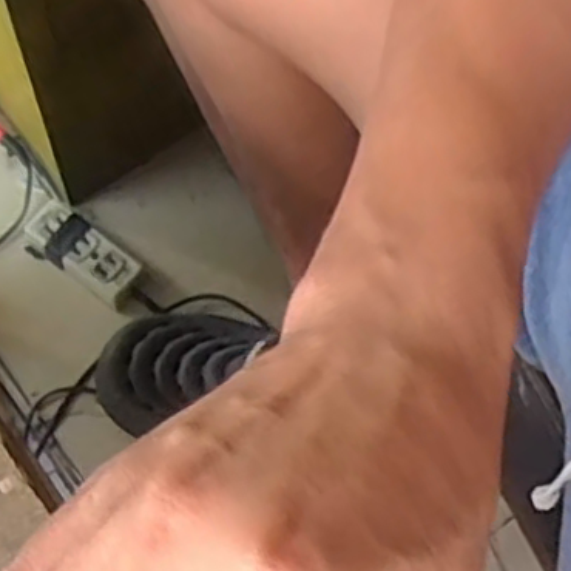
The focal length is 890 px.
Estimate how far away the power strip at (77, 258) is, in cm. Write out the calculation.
Edges: (29, 218), (137, 286)
Real size ≈ 11.3 cm
Size in pixels = √((137 − 29)² + (286 − 218)²) = 128 px
Distance from the camera = focal length × real size / size in pixels = 890 × 11.3 / 128 = 78.6 cm
